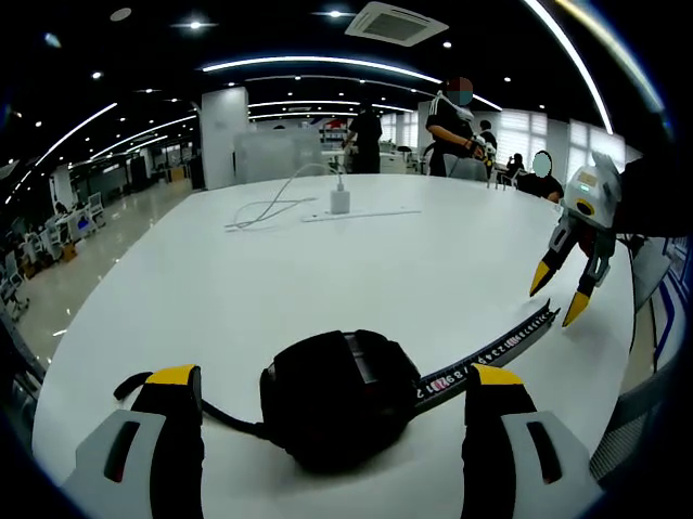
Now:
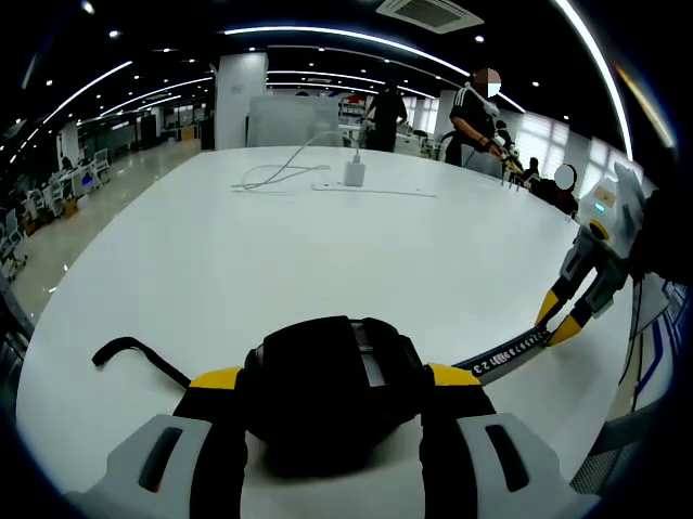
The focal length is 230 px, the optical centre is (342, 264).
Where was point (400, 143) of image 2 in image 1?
[385, 162]
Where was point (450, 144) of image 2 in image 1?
[432, 156]
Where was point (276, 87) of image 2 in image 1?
[258, 120]
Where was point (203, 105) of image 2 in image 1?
[189, 144]
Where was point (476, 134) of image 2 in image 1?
[460, 139]
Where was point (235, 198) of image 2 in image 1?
[232, 237]
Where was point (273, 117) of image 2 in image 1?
[259, 152]
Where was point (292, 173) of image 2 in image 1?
[282, 208]
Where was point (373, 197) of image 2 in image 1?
[361, 221]
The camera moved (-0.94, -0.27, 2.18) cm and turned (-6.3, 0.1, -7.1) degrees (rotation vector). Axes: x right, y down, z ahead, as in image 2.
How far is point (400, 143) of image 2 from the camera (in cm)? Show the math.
In image 1: (385, 162)
Lens distortion: too large to triangulate
Depth by eye: about 321.1 cm
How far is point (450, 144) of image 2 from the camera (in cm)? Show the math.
In image 1: (432, 156)
Lens distortion: too large to triangulate
Depth by eye: about 127.3 cm
